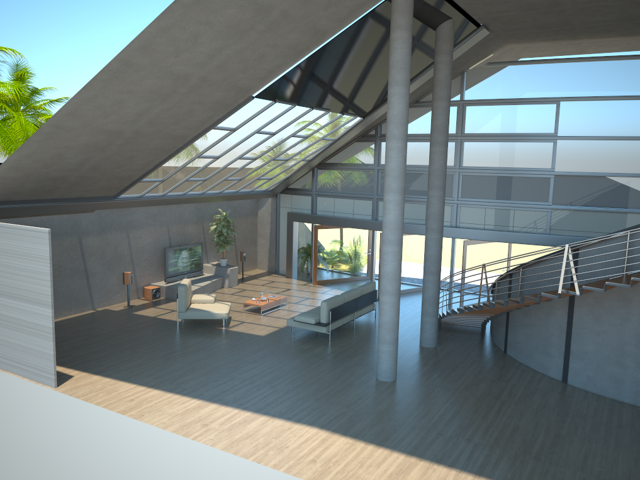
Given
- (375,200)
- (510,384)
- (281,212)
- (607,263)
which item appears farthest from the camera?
(281,212)

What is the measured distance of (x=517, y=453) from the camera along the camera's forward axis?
25.7 feet

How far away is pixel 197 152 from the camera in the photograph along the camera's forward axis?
41.9ft

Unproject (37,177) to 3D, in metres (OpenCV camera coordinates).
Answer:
(-5.41, -1.21, 10.68)

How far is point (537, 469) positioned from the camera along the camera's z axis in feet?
24.3

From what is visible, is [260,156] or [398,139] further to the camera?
[260,156]

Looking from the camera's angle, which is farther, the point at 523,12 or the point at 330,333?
the point at 330,333

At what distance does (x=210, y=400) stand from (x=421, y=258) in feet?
32.6

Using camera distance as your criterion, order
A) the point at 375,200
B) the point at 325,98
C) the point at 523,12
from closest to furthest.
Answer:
1. the point at 523,12
2. the point at 325,98
3. the point at 375,200

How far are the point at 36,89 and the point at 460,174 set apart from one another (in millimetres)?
15813

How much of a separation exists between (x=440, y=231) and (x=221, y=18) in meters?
6.35

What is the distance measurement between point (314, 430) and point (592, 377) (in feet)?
17.2

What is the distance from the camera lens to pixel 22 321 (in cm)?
987

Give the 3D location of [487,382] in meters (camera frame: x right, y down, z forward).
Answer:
(3.11, 2.65, 10.39)

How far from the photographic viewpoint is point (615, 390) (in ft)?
31.9

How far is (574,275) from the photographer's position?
8.84 meters

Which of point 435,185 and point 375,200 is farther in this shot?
point 375,200

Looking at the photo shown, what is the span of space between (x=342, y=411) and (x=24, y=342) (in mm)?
5749

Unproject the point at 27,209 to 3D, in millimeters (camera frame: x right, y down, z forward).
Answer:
(-6121, -632, 11664)

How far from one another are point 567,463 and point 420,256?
406 inches

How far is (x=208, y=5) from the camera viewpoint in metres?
7.68

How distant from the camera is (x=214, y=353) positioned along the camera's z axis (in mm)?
11533

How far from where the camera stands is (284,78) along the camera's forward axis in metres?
10.8
